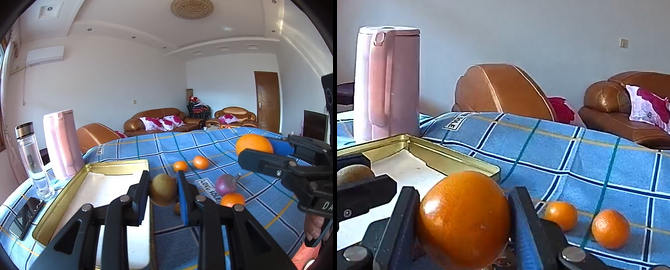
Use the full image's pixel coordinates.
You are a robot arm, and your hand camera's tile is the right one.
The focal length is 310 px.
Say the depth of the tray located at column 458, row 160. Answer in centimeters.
43.3 centimeters

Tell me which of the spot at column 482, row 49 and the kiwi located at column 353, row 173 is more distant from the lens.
the spot at column 482, row 49

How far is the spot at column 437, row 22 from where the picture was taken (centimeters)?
242.2 centimeters

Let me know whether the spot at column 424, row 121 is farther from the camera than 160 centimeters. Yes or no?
no

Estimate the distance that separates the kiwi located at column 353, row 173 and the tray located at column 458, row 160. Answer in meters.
0.271 meters

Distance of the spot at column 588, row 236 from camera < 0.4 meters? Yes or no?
yes

